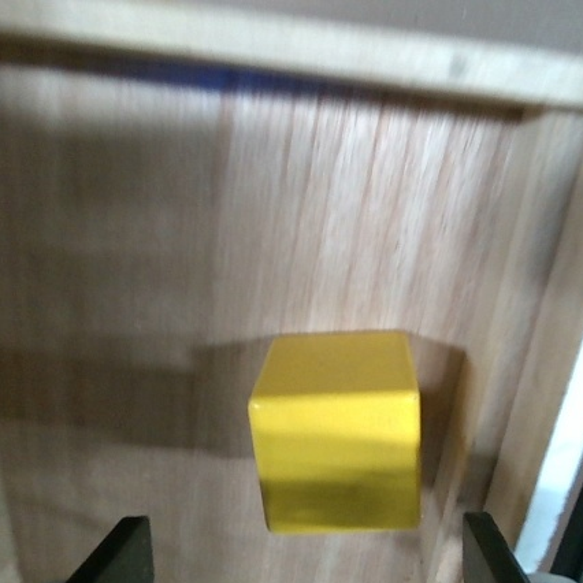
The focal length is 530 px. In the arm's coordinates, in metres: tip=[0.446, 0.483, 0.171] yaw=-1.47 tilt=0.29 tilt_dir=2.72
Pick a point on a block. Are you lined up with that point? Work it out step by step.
Block: pixel (334, 416)
Spot straight below the gripper: (307, 523)
Error right in the image ≈ 0.009 m
Error up in the image ≈ 0.038 m
Image right, in the arm's axes = (cos(yaw), sin(yaw)) = (cos(-1.47), sin(-1.47)) = (0.101, -0.995)
Image up, in the arm's axes = (-sin(yaw), cos(yaw)) = (0.995, 0.101)
Move = error right · image right + error up · image up = 0.009 · (0.101, -0.995) + 0.038 · (0.995, 0.101) = (0.039, -0.005) m
Target = tip + move = (0.446, 0.483) + (0.039, -0.005) = (0.485, 0.478) m
Distance to move = √(0.039² + (-0.005)²) = 0.039 m
Lined up (within 0.02 m)? 0.039 ≥ 0.02, so no
